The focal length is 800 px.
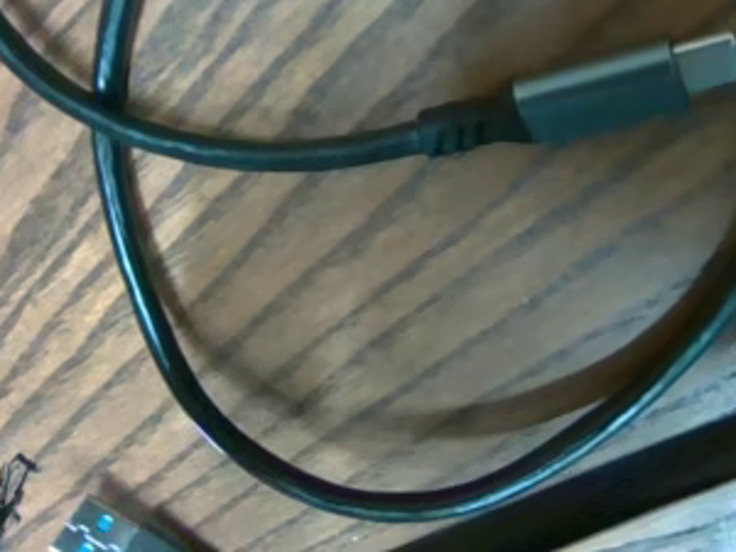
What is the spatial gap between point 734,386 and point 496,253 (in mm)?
41

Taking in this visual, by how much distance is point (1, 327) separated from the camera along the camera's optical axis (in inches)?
6.44

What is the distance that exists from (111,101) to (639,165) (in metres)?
0.09

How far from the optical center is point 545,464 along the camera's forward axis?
12.7cm

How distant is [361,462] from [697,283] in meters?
0.07

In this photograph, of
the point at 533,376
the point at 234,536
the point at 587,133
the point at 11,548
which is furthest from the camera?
the point at 11,548

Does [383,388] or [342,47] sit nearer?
[342,47]

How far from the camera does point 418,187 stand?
0.12 meters

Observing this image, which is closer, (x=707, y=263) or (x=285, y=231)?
(x=707, y=263)

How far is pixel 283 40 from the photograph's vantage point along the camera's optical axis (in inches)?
4.75

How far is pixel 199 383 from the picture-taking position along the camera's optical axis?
0.500ft

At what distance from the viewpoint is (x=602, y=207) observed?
0.12 metres

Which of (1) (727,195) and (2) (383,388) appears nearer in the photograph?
(1) (727,195)

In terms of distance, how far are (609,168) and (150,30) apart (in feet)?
0.25

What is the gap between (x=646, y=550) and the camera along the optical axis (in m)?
0.14

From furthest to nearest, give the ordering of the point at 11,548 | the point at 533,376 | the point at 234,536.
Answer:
1. the point at 11,548
2. the point at 234,536
3. the point at 533,376

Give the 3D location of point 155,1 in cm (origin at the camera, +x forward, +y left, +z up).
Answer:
(12.5, 3.3, 4.4)

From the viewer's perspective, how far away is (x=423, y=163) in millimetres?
121

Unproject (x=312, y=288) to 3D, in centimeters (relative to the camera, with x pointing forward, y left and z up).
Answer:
(13.6, 0.9, -0.2)

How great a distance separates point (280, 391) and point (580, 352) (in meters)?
0.05

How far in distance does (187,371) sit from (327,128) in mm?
54

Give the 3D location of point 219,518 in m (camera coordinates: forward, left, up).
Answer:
(0.164, 0.029, -0.048)

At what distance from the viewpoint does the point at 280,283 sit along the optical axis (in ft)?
0.45
